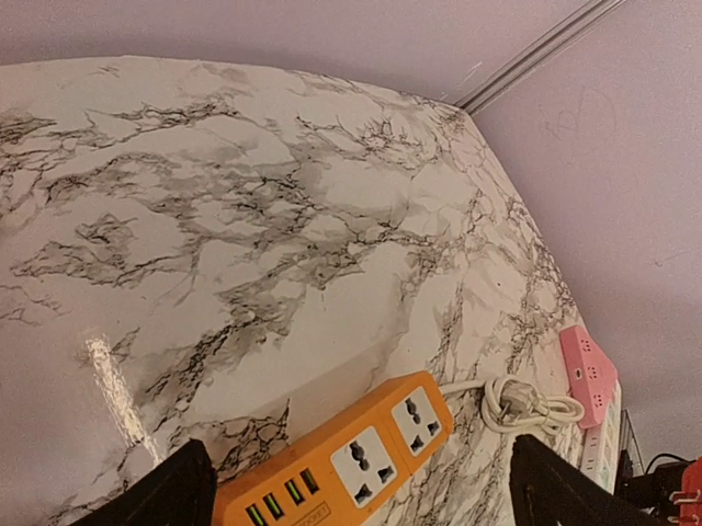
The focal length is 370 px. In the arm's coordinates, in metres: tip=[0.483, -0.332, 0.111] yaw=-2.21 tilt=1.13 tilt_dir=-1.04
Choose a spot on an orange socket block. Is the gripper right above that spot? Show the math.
Orange socket block: pixel (298, 488)
Spot straight below the gripper: (232, 463)
Error right in the picture ≈ 0.020 m
Error up in the picture ≈ -0.010 m
Picture right, in the arm's axes = (cos(yaw), sin(yaw)) = (cos(-2.21), sin(-2.21)) = (-0.597, -0.803)
Picture up, in the arm's axes = (-sin(yaw), cos(yaw)) = (0.803, -0.597)
Move = error right × picture right + error up × picture up = 0.020 × (-0.597, -0.803) + (-0.010) × (0.803, -0.597) = (-0.020, -0.010) m
Goal = tip + move = (0.483, -0.332) + (-0.020, -0.010) = (0.463, -0.342) m
Distance to move = √((-0.020)² + (-0.010)²) = 0.022 m
Lined up (within 0.02 m)? 0.022 ≥ 0.02, so no
